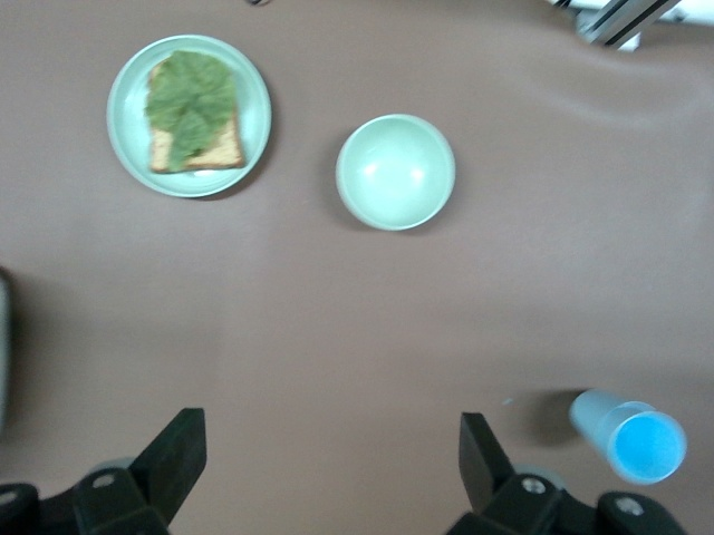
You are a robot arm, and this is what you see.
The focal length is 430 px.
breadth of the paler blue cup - 7.8 centimeters.
